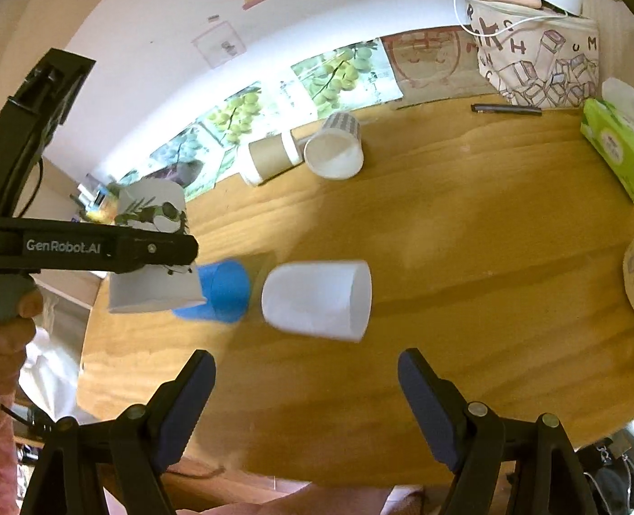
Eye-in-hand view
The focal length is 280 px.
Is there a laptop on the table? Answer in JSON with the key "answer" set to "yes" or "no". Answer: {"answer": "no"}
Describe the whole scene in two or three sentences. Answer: Several cups, including a white one and a blue one, lie on a wooden table, with pictures of green fruit along its far edge. Two dark gripper fingers reach in from the bottom, and another black gripper on the left is holding a patterned cup. A green tissue pack and a printed fabric bag are toward the right.
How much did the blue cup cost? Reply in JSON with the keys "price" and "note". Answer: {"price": null, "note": "The price can't be told from the photo."}
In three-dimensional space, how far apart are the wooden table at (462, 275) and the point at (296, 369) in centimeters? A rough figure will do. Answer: About 18 centimetres.
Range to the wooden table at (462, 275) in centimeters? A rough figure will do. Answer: About 23 centimetres.
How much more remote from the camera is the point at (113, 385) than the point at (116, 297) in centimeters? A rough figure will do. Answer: 24 centimetres more distance.
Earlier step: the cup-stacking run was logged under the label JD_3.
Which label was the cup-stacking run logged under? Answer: The cup-stacking run was logged under the label JD_3.
